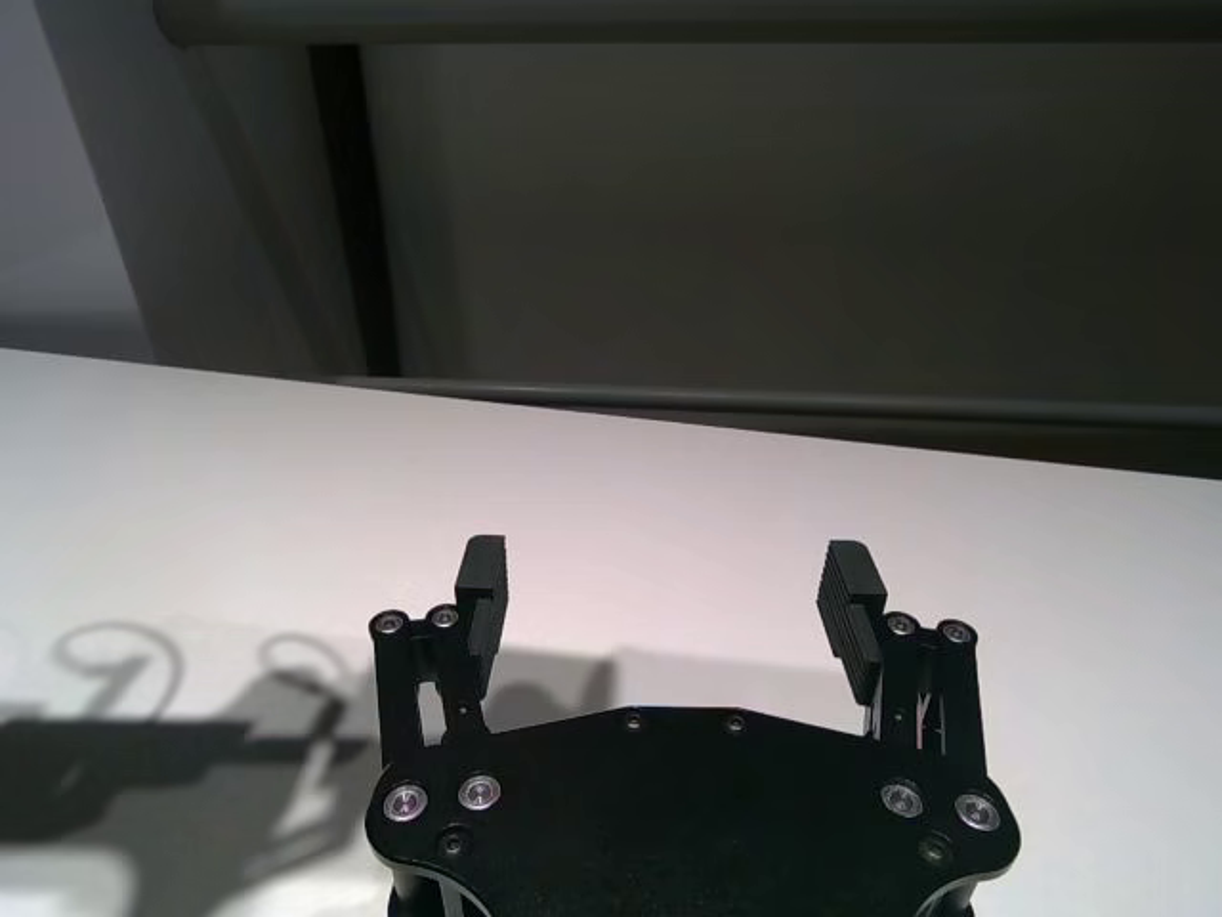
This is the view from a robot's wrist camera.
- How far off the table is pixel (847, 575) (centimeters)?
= 11.7
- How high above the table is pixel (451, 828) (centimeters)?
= 12.4
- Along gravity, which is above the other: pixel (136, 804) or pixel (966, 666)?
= pixel (966, 666)
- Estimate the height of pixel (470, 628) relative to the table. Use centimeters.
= 11.8
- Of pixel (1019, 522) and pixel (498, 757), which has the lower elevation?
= pixel (1019, 522)
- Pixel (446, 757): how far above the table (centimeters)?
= 12.5
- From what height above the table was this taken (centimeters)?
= 22.0
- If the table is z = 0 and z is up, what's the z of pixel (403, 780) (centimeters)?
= 12.5
